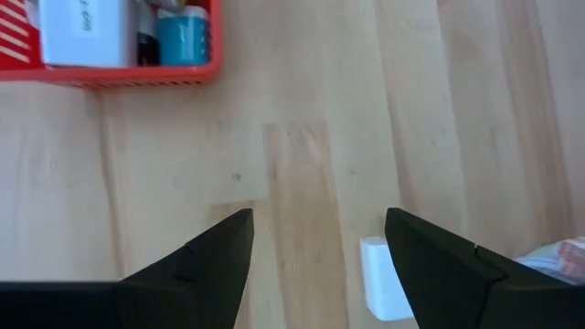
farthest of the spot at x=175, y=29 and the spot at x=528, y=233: spot at x=528, y=233
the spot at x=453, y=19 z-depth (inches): 8.0
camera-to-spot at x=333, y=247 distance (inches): 7.5
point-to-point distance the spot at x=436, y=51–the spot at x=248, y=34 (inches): 5.0
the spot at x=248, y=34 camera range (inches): 7.5
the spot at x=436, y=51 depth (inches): 7.9
